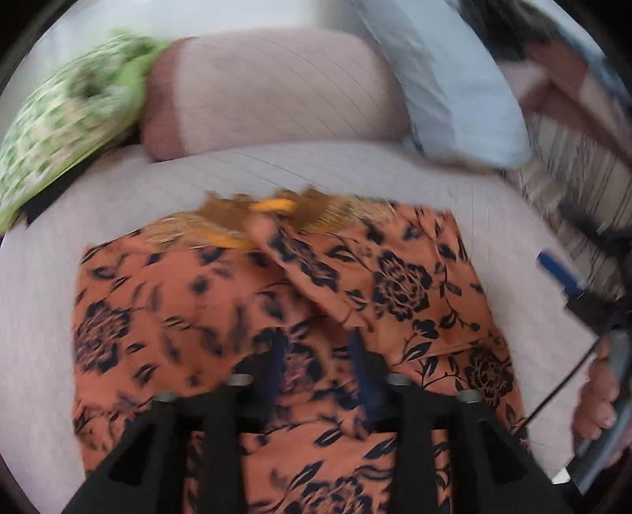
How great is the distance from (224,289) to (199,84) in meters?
0.376

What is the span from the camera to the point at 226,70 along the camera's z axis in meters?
0.289

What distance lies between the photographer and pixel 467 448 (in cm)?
4.3

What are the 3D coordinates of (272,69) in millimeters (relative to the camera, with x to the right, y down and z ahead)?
(-71, -337, 300)

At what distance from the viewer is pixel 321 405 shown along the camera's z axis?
0.160 m

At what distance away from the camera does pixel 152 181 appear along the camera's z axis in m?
0.309

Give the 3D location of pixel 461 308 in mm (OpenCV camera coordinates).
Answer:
(153, 39, 220)

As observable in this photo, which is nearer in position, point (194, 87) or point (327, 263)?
point (327, 263)

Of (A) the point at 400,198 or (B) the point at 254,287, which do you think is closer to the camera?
(B) the point at 254,287

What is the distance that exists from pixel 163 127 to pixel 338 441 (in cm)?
54.6

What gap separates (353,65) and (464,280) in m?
0.383

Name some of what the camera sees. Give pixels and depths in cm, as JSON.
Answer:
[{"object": "bed", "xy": [356, 174], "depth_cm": 35.6}]

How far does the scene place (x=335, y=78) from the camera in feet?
1.050

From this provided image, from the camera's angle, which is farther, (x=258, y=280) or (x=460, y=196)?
(x=460, y=196)

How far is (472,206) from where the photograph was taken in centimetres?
34.6

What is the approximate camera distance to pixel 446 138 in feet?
1.098

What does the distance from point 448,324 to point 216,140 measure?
1.564ft

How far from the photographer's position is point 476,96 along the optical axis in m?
0.260
